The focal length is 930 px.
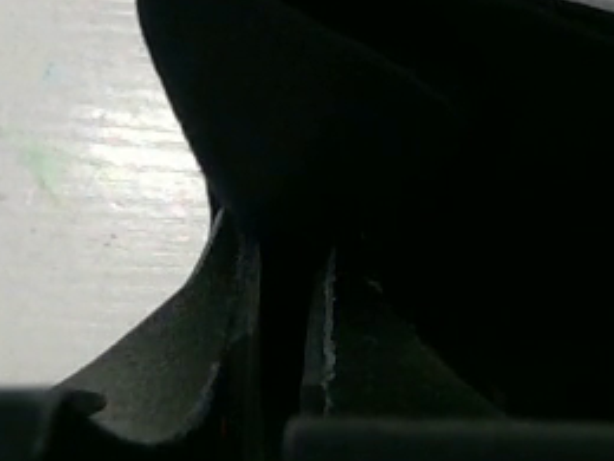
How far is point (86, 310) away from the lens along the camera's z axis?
8.04 inches

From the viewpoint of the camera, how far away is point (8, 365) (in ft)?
0.713

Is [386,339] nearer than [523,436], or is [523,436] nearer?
[523,436]

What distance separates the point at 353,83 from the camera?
0.130 m

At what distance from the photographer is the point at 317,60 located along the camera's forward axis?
0.423ft

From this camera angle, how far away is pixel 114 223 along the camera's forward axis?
0.632 feet

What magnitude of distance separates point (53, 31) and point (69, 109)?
16mm

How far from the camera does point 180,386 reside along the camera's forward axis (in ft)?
0.271

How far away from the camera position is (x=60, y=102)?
7.27 inches

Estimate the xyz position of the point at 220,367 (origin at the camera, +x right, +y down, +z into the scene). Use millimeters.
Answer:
(-8, 12, 88)

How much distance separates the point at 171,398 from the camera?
0.079 meters

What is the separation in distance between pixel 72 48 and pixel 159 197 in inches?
1.33

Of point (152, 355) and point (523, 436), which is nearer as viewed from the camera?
point (523, 436)

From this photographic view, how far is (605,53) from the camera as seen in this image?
0.465 feet

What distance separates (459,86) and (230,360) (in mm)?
72

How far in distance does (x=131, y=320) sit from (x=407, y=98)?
9.3 centimetres

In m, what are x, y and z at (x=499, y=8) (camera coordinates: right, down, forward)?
(0.031, -0.036, 0.145)

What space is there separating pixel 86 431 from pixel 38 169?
0.524ft

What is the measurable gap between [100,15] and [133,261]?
0.051m

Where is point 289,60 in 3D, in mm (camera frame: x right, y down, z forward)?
(-2, -24, 129)
